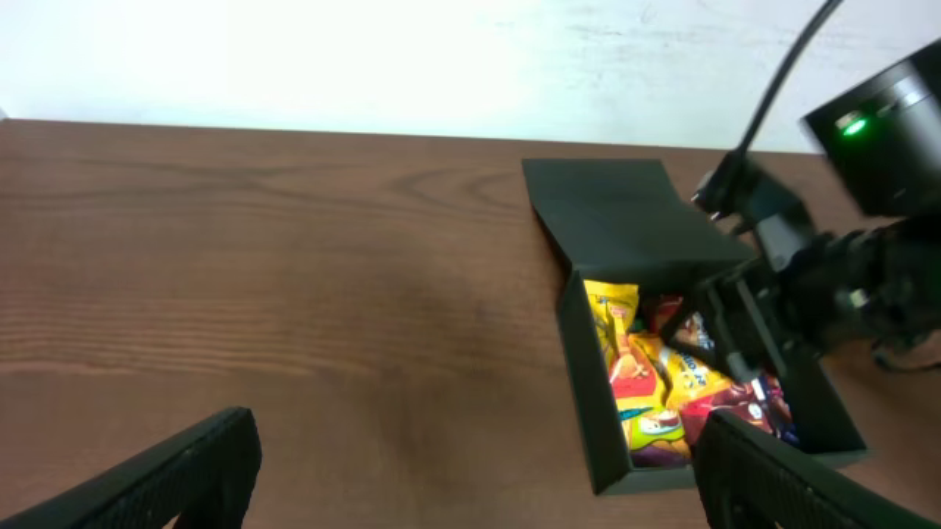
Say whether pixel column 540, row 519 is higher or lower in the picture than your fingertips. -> lower
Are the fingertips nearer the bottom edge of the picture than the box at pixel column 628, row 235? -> yes
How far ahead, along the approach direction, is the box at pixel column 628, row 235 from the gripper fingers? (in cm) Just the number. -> 39.9
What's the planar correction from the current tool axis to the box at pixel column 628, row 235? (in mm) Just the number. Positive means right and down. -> (164, 122)
